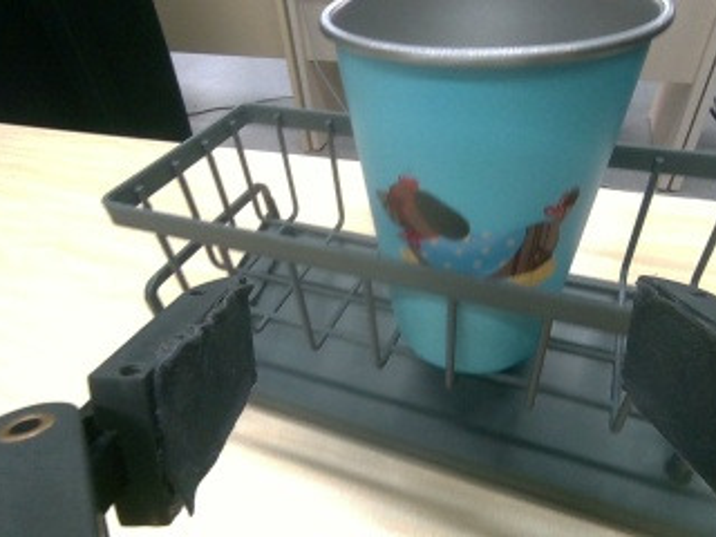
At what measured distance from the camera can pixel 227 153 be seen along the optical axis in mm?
430

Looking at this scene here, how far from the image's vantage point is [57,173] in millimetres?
434

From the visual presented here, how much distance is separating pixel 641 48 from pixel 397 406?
0.150 metres

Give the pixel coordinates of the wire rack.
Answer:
[256, 229]

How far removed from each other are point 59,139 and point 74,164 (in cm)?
6.6

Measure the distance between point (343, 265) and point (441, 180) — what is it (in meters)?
0.043

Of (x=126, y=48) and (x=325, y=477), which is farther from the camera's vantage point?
(x=126, y=48)

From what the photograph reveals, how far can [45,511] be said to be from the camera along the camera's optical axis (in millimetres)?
47

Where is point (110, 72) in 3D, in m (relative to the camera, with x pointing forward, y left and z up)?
(1.302, 0.638, 0.508)

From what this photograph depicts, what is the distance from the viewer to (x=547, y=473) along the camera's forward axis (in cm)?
17.3

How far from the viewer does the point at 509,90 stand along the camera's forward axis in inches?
3.86

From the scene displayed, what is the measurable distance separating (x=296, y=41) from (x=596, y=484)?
1545 millimetres

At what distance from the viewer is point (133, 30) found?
47.02 inches

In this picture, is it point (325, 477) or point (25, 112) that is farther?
point (25, 112)

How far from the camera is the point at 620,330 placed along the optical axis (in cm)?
11.7

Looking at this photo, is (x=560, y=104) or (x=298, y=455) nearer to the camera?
(x=560, y=104)

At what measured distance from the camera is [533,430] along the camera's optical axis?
18.1cm

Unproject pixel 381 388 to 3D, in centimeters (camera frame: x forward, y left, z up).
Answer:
(20.5, -1.0, -5.0)
